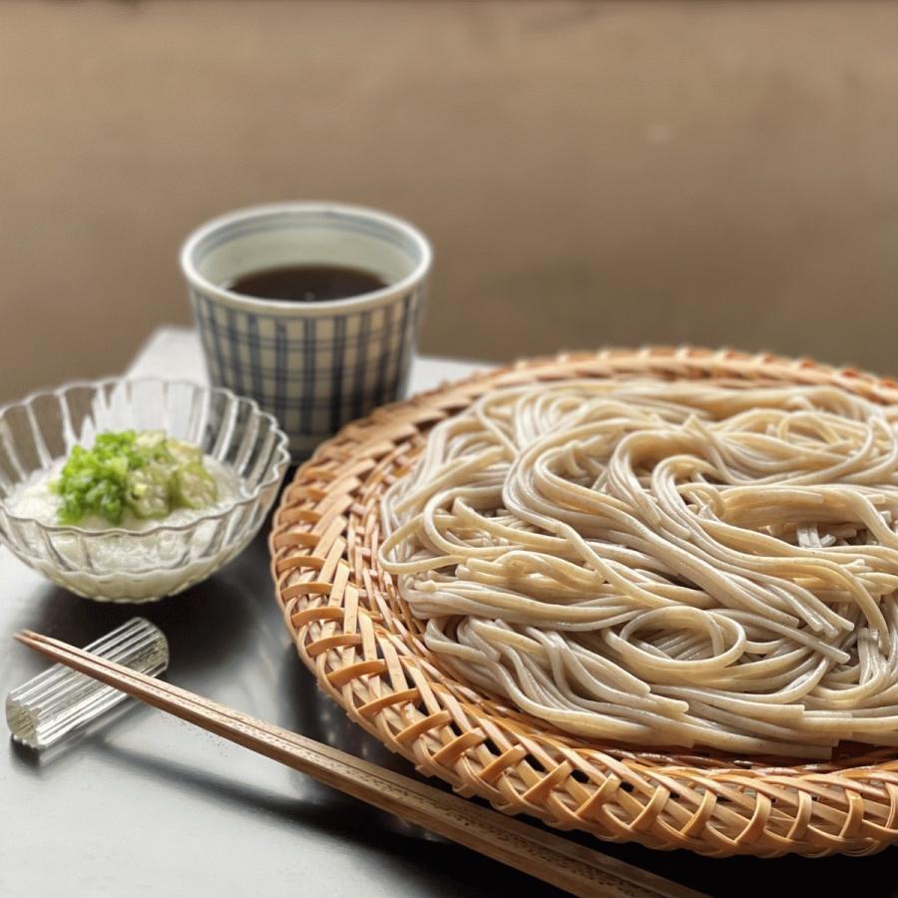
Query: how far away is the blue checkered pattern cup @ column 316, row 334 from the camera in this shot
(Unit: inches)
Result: Estimated at 21.5 in.
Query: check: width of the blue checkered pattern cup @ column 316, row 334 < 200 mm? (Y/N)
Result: Y
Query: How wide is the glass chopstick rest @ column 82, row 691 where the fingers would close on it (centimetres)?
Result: Close to 1.6 cm.
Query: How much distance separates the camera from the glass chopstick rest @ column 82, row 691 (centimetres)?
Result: Roughly 46.9 cm.
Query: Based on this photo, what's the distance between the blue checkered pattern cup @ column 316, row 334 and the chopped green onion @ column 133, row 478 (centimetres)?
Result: Looks like 8.0 cm.
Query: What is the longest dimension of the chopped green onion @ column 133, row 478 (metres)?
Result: It measures roughly 0.044 m.
